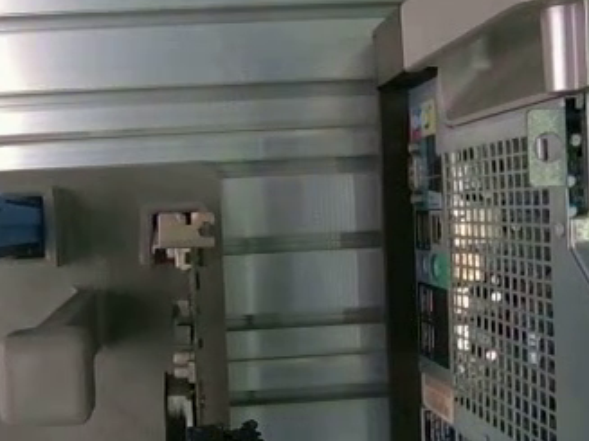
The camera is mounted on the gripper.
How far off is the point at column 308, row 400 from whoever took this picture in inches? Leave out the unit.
14.8
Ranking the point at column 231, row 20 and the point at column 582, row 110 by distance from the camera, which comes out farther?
point at column 231, row 20
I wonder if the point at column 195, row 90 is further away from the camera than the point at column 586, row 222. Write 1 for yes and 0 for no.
1
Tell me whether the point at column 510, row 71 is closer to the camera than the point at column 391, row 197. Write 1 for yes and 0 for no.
1
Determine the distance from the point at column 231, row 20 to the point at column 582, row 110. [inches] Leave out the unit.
7.6
